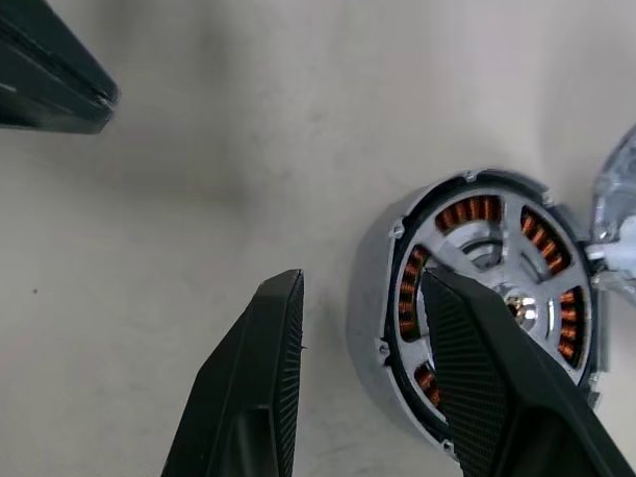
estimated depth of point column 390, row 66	15.8 cm
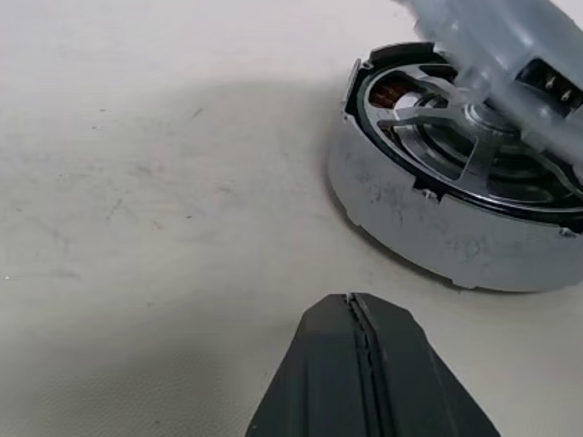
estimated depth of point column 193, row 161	17.9 cm
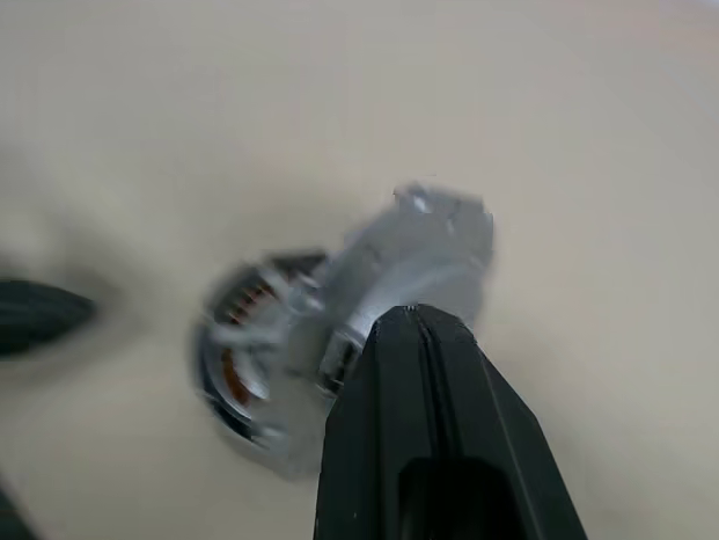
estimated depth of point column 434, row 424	6.3 cm
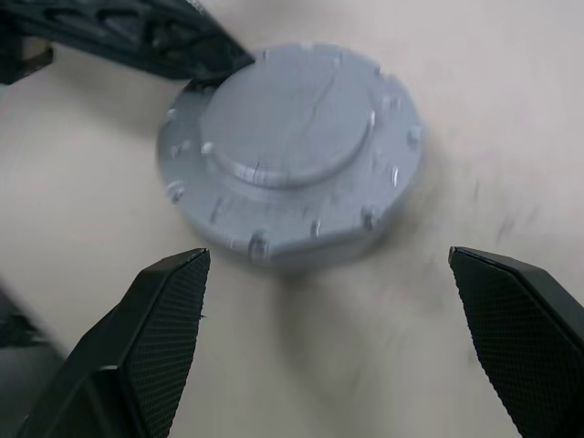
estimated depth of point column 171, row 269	7.6 cm
